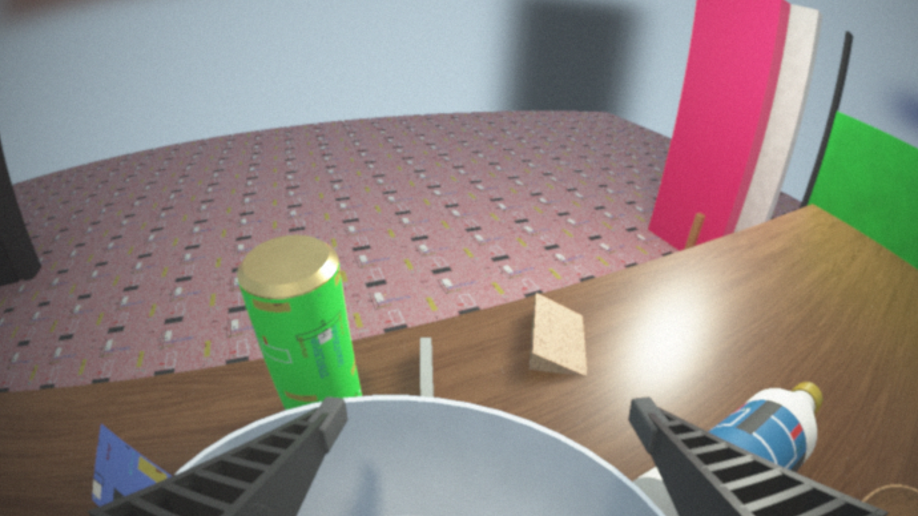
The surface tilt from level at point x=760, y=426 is 15 degrees.
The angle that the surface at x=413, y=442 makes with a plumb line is 8 degrees.
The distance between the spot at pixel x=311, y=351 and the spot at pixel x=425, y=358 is 12 cm.
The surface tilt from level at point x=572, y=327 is 22 degrees.
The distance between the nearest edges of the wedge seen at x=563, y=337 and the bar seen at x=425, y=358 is 8 cm.
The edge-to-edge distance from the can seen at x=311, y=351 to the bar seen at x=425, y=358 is 4 cm.
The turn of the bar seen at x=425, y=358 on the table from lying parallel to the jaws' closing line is 83 degrees.
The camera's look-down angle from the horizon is 33 degrees.
